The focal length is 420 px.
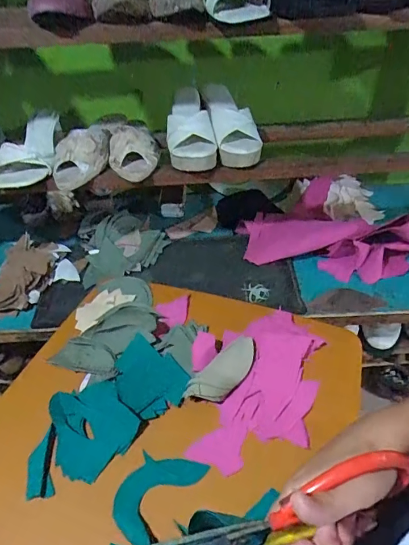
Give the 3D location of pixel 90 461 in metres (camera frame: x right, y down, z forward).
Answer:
(-0.146, 0.241, 0.532)

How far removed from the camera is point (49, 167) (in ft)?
2.533

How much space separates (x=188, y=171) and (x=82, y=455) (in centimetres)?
48.8

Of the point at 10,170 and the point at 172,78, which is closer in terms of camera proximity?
the point at 10,170

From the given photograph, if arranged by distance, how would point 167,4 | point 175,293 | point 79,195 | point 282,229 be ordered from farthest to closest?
point 79,195
point 282,229
point 175,293
point 167,4

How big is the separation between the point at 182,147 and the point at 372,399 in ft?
3.672

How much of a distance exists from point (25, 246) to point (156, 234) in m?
0.301

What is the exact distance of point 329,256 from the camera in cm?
92.7

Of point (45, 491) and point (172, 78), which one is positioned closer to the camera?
point (45, 491)

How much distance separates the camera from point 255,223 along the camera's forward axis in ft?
3.304

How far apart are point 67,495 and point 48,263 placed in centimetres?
53.4

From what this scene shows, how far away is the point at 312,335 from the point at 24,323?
588mm

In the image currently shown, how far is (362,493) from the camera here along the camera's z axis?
0.259 metres

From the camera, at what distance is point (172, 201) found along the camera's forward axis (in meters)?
1.119

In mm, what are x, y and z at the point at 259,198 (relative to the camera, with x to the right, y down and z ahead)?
(152, -203, 1144)

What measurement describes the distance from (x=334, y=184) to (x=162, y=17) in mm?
611

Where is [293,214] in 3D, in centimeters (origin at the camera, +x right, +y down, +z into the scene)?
(22.5, -14.7, 105.6)

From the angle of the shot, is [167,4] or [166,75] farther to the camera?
[166,75]

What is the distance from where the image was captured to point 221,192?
1155mm

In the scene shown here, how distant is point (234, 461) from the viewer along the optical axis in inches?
20.47

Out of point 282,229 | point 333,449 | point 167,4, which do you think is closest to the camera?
point 333,449

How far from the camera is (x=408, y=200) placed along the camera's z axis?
1.121 m

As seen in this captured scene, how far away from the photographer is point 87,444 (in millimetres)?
547
